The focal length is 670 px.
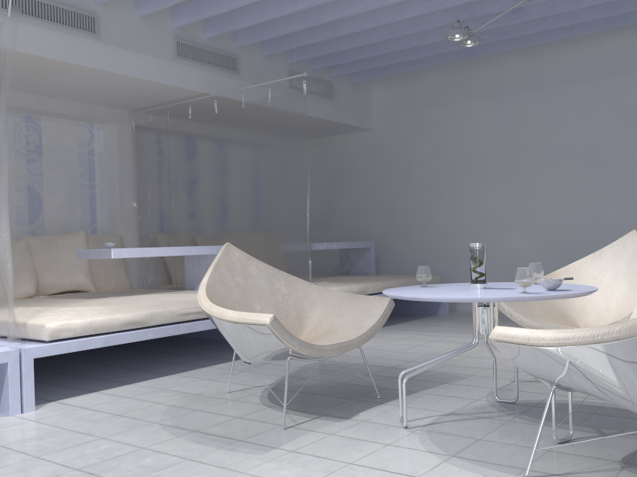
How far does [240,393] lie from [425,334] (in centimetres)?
227

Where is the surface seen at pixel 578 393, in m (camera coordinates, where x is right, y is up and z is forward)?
(1.21, -0.72, 3.13)

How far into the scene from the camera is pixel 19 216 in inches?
212

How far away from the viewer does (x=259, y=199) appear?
16.8ft

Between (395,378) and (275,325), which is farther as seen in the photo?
(395,378)

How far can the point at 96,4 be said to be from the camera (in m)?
4.63

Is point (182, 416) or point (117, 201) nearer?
point (182, 416)

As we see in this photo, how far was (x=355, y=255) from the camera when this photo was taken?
7104 millimetres

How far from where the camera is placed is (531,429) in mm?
2549

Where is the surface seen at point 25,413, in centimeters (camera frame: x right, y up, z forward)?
(-134, -80, 305)

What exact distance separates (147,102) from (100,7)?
1164 mm

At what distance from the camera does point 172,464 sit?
2260 millimetres

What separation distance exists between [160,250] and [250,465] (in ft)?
9.01

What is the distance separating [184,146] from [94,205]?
1.05 metres

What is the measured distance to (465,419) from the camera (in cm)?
273

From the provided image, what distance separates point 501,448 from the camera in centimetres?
233

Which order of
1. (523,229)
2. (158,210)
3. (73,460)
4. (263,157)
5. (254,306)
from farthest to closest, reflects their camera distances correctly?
1. (523,229)
2. (158,210)
3. (263,157)
4. (254,306)
5. (73,460)

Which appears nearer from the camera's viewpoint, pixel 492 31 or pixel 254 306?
pixel 254 306

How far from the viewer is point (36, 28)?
14.0 feet

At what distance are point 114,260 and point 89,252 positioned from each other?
116 centimetres

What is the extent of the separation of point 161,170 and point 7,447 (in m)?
3.57

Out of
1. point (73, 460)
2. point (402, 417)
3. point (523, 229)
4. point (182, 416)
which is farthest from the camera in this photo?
point (523, 229)

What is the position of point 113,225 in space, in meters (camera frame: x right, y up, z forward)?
(-1.84, 0.12, 5.98)
